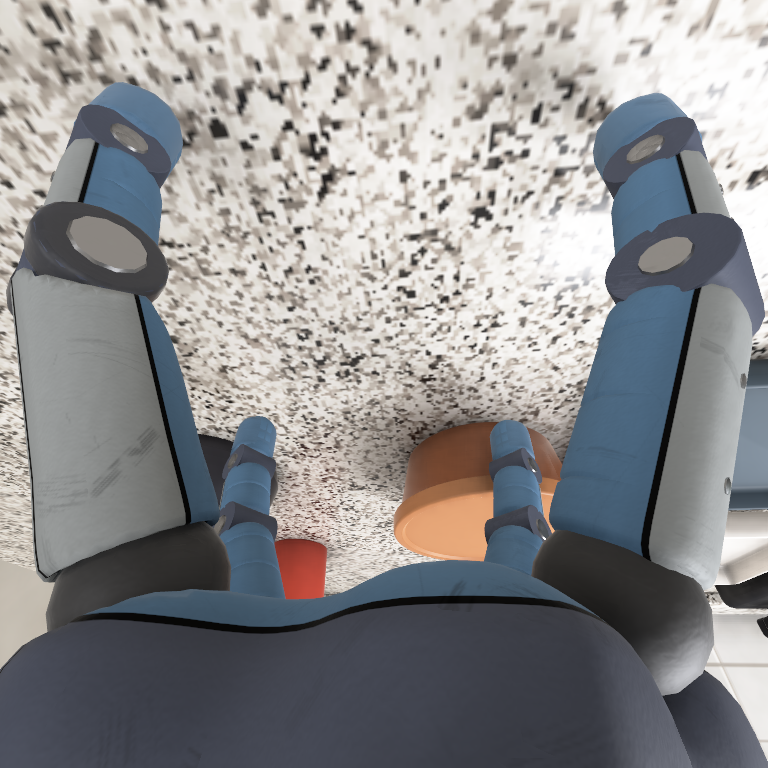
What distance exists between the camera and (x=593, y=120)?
0.343ft

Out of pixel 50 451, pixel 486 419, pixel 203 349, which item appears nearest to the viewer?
pixel 50 451

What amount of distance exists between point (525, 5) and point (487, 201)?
0.148ft

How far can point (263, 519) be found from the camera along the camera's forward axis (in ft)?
0.43

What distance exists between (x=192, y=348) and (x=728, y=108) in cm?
20.8

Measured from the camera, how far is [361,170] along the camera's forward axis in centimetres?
11.5

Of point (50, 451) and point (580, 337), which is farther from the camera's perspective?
point (580, 337)

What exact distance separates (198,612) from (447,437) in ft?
0.61

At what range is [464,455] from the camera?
199 mm

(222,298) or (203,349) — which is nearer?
(222,298)

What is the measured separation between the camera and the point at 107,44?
0.309 feet

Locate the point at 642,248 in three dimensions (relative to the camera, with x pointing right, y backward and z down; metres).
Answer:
(0.043, -0.062, -0.023)

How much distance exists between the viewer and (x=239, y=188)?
0.394 ft

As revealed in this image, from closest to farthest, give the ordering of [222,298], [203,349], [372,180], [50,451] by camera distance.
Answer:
1. [50,451]
2. [372,180]
3. [222,298]
4. [203,349]

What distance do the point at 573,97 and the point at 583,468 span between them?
0.11m

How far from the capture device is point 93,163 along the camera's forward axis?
6.5 cm

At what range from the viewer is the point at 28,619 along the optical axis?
835 mm

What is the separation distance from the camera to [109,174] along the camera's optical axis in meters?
0.07

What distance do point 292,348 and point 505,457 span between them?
10.8cm

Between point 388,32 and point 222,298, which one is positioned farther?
point 222,298

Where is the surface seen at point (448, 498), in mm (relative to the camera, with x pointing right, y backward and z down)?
(32, -182, 57)

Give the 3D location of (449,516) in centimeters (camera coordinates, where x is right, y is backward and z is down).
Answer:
(3.6, -20.3, 7.3)
